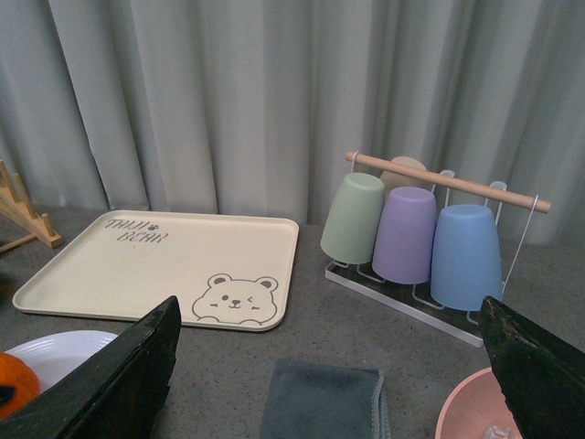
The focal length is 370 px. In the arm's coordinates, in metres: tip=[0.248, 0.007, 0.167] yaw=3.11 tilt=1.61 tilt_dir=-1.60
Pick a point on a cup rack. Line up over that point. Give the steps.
Cup rack: at (402, 304)
Going straight down, the gripper lands: below the picture
Offset right in the picture ~ 0.132 m
Offset up in the picture ~ 0.304 m
Picture right, in the arm's axes = (cos(yaw), sin(yaw)) = (cos(3.11), sin(3.11)) = (-1.000, 0.032)
Picture up, in the arm's axes = (-sin(yaw), cos(yaw)) = (-0.032, -1.000)
Move = offset right * picture right + offset up * picture up = 0.132 * (-1.000, 0.032) + 0.304 * (-0.032, -1.000) = (-0.142, -0.300) m
Goal = tip + move = (0.248, 0.007) + (-0.142, -0.300) = (0.106, -0.293) m
Distance to move = sqrt((-0.142)**2 + (-0.300)**2) = 0.332 m
Already lined up (within 0.02 m)? 0.332 >= 0.02, so no
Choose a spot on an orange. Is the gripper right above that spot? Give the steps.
Orange: at (16, 382)
Going straight down, the gripper lands: below the picture
Offset right in the picture ~ -0.270 m
Offset up in the picture ~ 0.150 m
Picture right, in the arm's axes = (cos(yaw), sin(yaw)) = (cos(3.11), sin(3.11)) = (-1.000, 0.032)
Picture up, in the arm's axes = (-sin(yaw), cos(yaw)) = (-0.032, -1.000)
Move = offset right * picture right + offset up * picture up = -0.270 * (-1.000, 0.032) + 0.150 * (-0.032, -1.000) = (0.265, -0.159) m
Goal = tip + move = (0.248, 0.007) + (0.265, -0.159) = (0.513, -0.152) m
Distance to move = sqrt(0.265**2 + (-0.159)**2) = 0.309 m
Lined up (within 0.02 m)? 0.309 >= 0.02, so no
